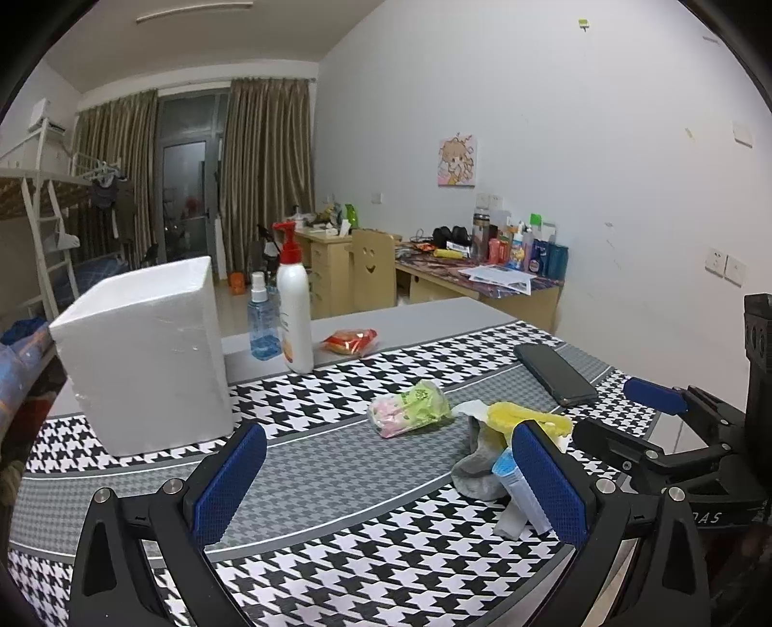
Comparing the white foam box located at (x=144, y=357) with the red snack packet located at (x=349, y=340), the object at greater depth is the red snack packet.
Comparing the pink-green packet located at (x=410, y=407) with the blue spray bottle located at (x=263, y=319), the object at greater depth is the blue spray bottle.
Comparing the grey sock located at (x=475, y=465) with the white pump bottle located at (x=294, y=308), the object at greater depth is the white pump bottle.
A gripper closing on the pink-green packet located at (x=410, y=407) needs an opening of about 4.0 cm.
Taking its longest dimension, the pink-green packet located at (x=410, y=407) measures about 8.2 cm.
